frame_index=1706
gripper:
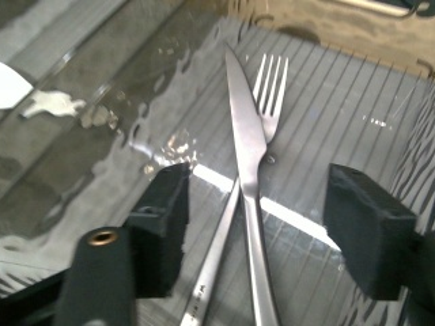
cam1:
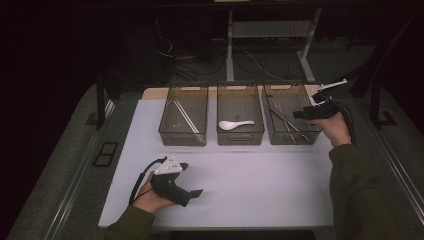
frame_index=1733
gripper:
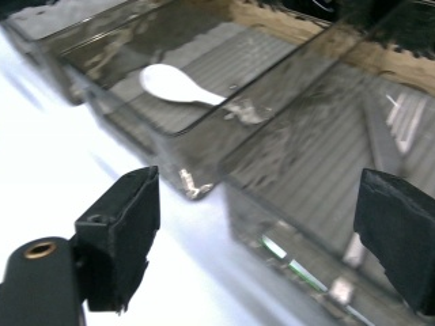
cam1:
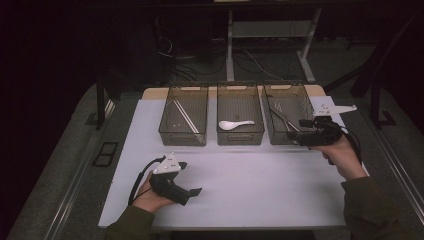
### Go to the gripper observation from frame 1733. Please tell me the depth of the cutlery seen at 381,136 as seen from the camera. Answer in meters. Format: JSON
{"estimate_m": 0.256}

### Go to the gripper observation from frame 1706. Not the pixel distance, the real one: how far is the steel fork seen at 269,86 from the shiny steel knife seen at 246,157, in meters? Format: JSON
{"estimate_m": 0.067}

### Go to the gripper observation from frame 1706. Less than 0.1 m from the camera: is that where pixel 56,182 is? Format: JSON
{"estimate": false}

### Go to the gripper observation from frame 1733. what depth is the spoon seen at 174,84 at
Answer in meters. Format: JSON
{"estimate_m": 0.308}

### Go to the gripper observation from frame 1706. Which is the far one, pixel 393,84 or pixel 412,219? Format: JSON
{"estimate": "pixel 393,84"}

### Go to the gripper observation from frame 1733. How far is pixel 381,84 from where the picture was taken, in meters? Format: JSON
{"estimate_m": 0.298}

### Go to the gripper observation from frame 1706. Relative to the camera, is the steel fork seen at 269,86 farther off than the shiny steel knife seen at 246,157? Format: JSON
{"estimate": true}

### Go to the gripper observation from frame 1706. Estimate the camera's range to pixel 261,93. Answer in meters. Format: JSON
{"estimate_m": 0.225}

